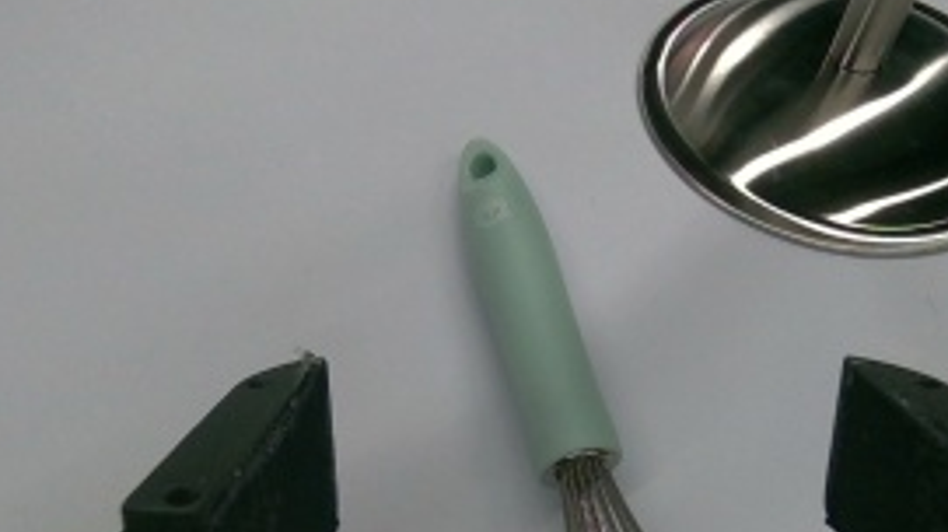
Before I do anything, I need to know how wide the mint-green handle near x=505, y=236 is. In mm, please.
21 millimetres
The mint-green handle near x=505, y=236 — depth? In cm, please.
22.0 centimetres
